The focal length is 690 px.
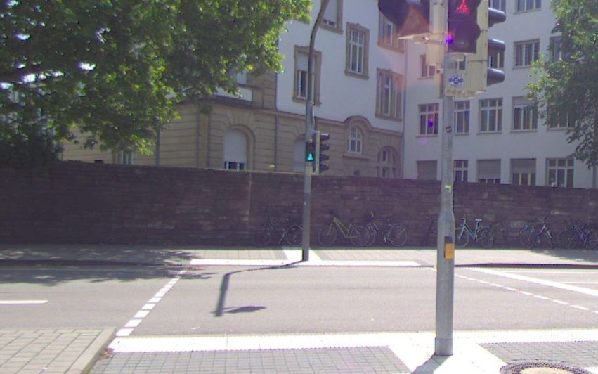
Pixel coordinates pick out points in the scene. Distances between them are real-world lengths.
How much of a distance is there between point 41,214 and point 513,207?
15574mm

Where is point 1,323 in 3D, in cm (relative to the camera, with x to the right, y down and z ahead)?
(-311, 140, 792)

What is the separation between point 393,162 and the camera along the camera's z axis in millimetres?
45076

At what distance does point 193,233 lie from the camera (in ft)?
72.5

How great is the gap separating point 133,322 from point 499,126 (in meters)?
34.8

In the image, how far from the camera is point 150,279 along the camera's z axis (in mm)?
12652

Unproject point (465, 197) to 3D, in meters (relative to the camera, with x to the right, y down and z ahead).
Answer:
(6.00, 0.33, 24.35)

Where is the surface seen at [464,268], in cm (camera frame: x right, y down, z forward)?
(381, 182, 1561)

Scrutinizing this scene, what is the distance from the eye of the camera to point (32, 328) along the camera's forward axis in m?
6.82

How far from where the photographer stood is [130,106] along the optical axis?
24.3 meters

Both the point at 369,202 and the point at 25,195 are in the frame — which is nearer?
the point at 25,195

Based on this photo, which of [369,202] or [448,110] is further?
[369,202]

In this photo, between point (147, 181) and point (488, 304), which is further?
point (147, 181)

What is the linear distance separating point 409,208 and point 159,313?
16288 millimetres

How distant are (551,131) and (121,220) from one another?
24906 mm

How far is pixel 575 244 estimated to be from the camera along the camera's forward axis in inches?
972

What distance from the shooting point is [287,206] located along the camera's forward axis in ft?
74.6

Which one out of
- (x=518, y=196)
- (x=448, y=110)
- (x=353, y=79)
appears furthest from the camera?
(x=353, y=79)

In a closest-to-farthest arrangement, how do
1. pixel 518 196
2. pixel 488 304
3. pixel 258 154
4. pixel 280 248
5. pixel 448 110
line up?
pixel 448 110
pixel 488 304
pixel 280 248
pixel 518 196
pixel 258 154

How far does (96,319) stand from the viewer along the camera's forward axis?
8074mm

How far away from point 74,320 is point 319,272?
6898 mm

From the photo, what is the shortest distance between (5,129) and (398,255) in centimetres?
1395

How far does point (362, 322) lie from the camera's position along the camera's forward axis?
757 cm
